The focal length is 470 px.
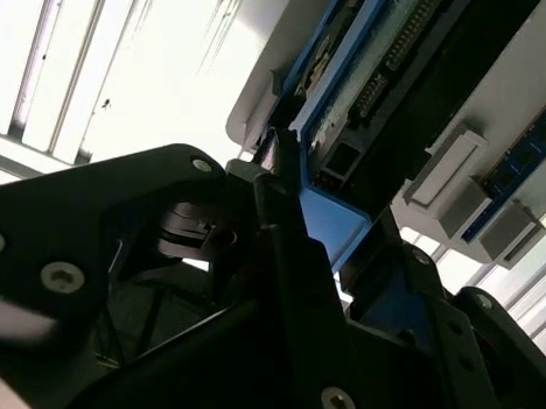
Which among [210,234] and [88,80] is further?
[88,80]

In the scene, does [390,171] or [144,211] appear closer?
[144,211]

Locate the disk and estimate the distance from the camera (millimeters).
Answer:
(433, 22), 100 millimeters

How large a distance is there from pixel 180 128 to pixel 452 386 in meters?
0.231

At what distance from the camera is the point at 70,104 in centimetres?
27.0

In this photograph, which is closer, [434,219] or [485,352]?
[485,352]

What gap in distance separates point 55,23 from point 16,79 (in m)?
0.041

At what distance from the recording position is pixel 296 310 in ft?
0.250

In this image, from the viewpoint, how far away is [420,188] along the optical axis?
0.908 feet

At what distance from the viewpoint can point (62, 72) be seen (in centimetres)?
26.1

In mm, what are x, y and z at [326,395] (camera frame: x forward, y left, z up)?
(63, -7, -26)

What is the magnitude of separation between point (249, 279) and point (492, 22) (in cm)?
7.4

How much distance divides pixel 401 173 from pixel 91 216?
0.238 feet

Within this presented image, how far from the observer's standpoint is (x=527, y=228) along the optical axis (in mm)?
274

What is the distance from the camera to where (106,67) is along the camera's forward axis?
0.849 feet

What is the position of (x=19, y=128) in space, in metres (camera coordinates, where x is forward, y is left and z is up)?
(0.278, 0.150, 0.045)

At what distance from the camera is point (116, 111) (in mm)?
272

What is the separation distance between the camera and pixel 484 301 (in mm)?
114
